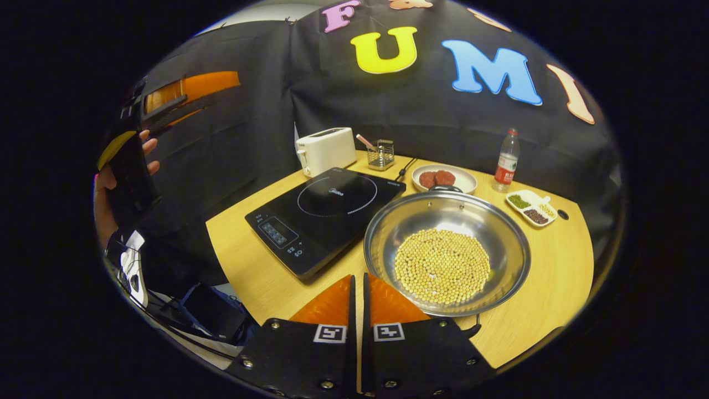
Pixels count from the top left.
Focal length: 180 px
> Range to the point at 347,173?
Approx. 20.3 inches.
> Range to the point at 296,108?
Approx. 33.0 inches.
> Range to the flat black induction cooktop at 326,216?
Approx. 13.7 inches.
> Range to the round stainless-steel pot at 448,252?
Approx. 10.9 inches.
> Range to the white toaster at 325,151?
Approx. 22.1 inches.
> Range to the red label at 504,177?
Approx. 15.6 inches.
> Does the point at 468,108 lie farther from the camera than the point at 416,117? Answer yes or no.
No.
> Guess how far the point at 444,156 is from the lens.
Approx. 25.2 inches.
